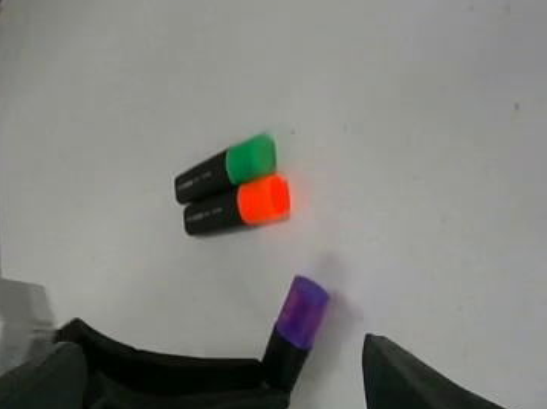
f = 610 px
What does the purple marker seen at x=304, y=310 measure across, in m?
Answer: 0.023 m.
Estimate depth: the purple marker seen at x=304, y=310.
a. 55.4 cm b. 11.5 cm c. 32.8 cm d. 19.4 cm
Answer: c. 32.8 cm
